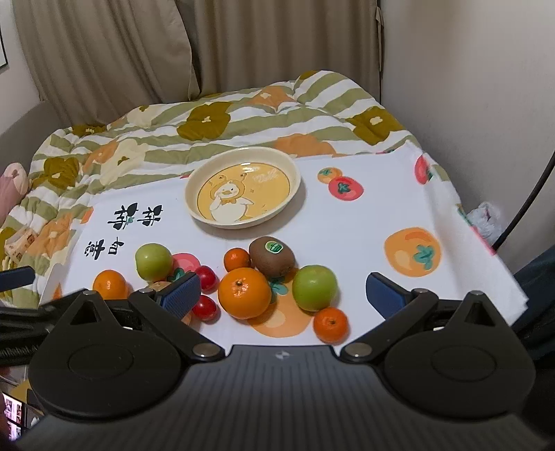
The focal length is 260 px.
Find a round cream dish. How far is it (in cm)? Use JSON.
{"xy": [243, 187], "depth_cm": 45.0}
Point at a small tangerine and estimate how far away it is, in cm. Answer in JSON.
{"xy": [330, 324], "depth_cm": 24.9}
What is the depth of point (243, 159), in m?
0.49
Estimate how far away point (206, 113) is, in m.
1.05
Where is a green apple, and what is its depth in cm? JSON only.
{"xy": [315, 287], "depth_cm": 26.9}
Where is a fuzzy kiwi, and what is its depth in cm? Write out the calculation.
Location: (271, 256)
Opposite edges: (253, 240), (290, 273)
Size in the image = √((290 − 253)² + (273 − 240)²) = 50 px
True size ≈ 6.2 cm
Depth = focal length × true size / size in the image = 260 × 6.2 / 50 = 32.2 cm
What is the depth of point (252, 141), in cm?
89.8
